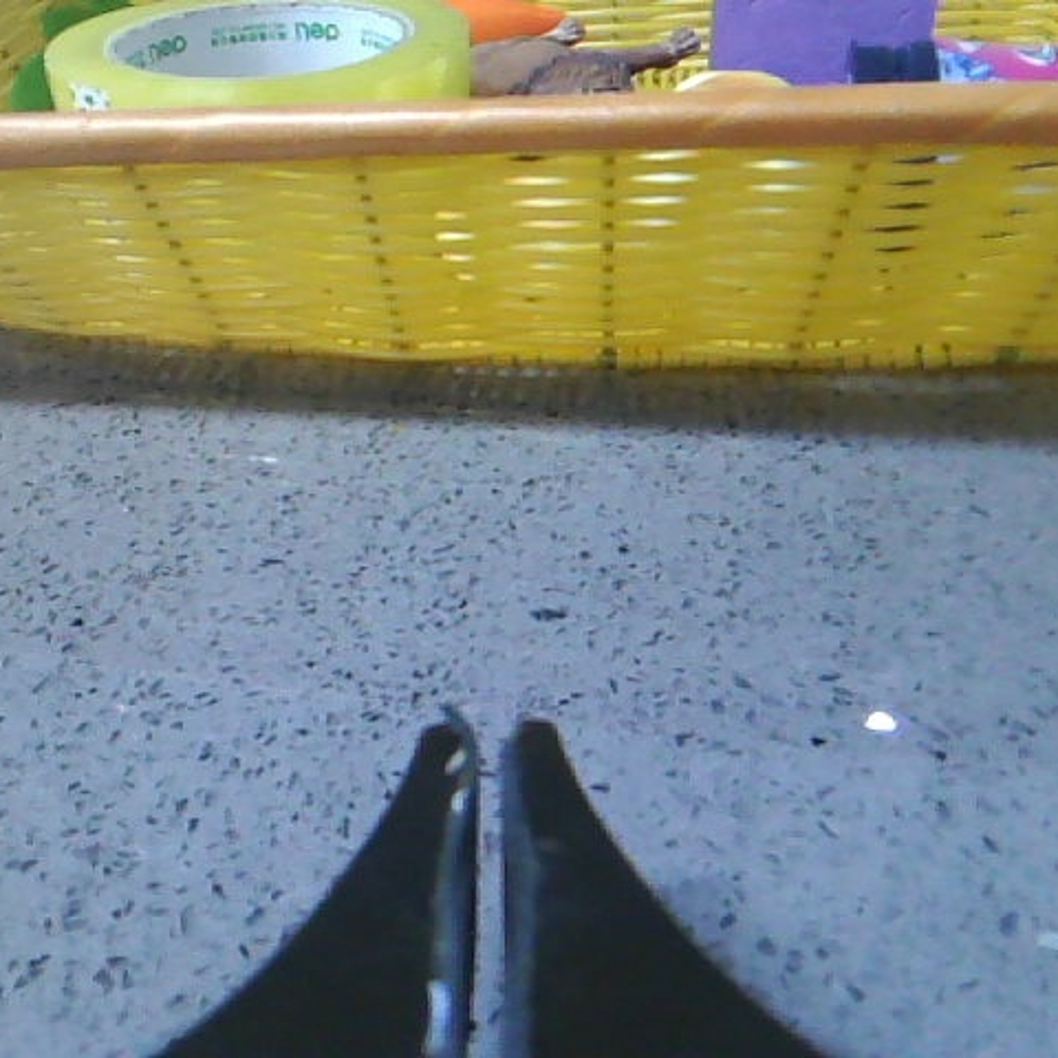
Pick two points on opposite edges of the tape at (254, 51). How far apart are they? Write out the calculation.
Actual size ≈ 11.0 cm
Edge pixels: (42, 56), (470, 50)
Apparent size = √((470 − 42)² + (56 − 50)²) = 428 px
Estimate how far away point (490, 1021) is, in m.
0.094
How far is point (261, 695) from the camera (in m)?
0.181
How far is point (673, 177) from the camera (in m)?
0.190
